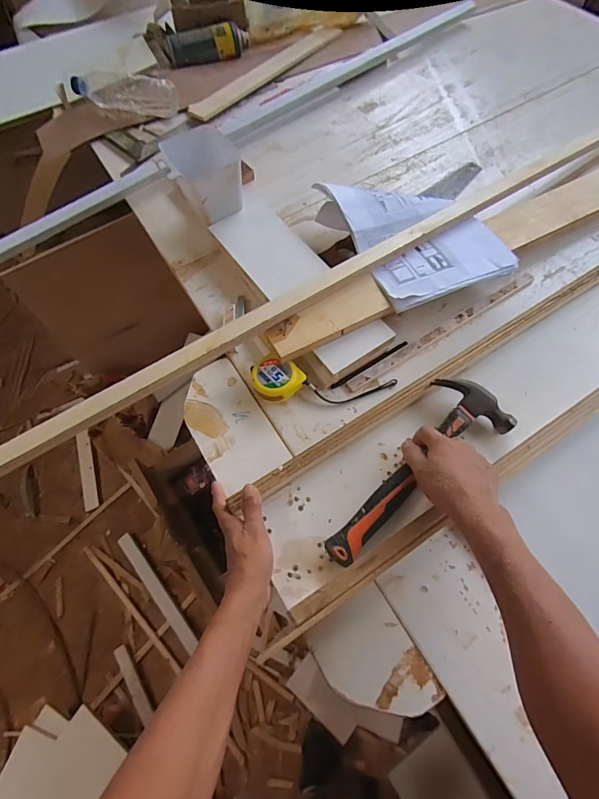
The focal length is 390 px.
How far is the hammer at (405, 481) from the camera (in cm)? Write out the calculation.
Opposite edges: (324, 543), (497, 398)
Actual size across the line of sight ≈ 26.9 cm
Size in the image = √((497 - 324)² + (543 - 398)²) = 226 px
Depth = focal length · actual size / size in the image = 390 · 26.9 / 226 = 46.4 cm
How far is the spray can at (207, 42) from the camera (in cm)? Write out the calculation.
Opposite edges: (168, 53), (247, 37)
Actual size across the line of sight ≈ 18.6 cm
Size in the image = √((247 - 168)² + (53 - 37)²) = 81 px
Depth = focal length · actual size / size in the image = 390 · 18.6 / 81 = 89.6 cm
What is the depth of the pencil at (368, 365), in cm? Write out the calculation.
Opposite edges: (330, 389), (406, 341)
Actual size across the line of sight ≈ 13.2 cm
Size in the image = √((406 - 330)² + (389 - 341)²) = 90 px
Depth = focal length · actual size / size in the image = 390 · 13.2 / 90 = 57.2 cm
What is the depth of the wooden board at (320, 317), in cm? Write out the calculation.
Opposite edges: (273, 350), (381, 292)
Actual size across the line of sight ≈ 17.2 cm
Size in the image = √((381 - 273)² + (350 - 292)²) = 123 px
Depth = focal length · actual size / size in the image = 390 · 17.2 / 123 = 54.5 cm
